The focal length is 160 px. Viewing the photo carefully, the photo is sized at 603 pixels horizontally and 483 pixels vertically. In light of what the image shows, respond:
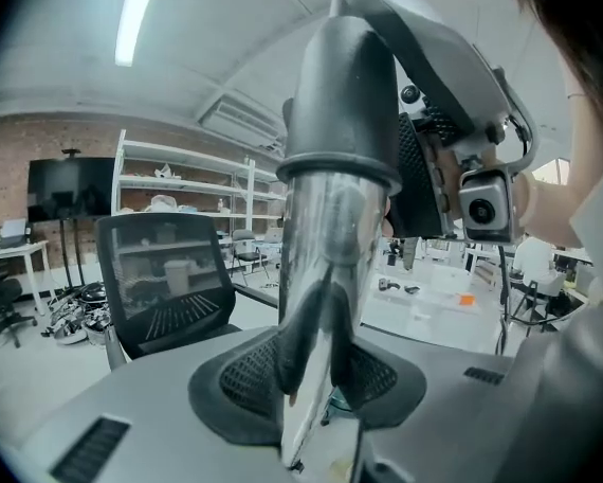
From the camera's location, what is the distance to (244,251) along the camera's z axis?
10.141 feet

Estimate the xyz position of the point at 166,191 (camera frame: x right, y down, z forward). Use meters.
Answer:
(-2.250, -0.860, 2.189)

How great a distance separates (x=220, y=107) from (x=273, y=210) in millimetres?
2616

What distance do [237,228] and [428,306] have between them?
3503 mm

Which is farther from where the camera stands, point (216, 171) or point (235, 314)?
point (216, 171)

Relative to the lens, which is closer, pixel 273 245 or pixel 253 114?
pixel 273 245

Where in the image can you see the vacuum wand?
[333, 245]

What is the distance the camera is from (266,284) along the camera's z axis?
2.437 metres

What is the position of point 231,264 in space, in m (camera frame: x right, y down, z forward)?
(-1.268, 0.404, 2.748)

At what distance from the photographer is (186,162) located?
223.2cm

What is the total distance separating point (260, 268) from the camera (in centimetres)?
321.4

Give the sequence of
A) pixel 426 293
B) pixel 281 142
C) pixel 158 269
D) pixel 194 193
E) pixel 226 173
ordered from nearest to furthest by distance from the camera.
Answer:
1. pixel 158 269
2. pixel 426 293
3. pixel 194 193
4. pixel 226 173
5. pixel 281 142

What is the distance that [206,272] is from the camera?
638 millimetres

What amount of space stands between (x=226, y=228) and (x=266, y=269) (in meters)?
1.189

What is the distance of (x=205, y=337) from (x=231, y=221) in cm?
291.3

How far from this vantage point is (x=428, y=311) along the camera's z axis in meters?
1.372

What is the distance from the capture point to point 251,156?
3.448 m

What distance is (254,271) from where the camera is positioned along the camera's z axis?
299.9 cm
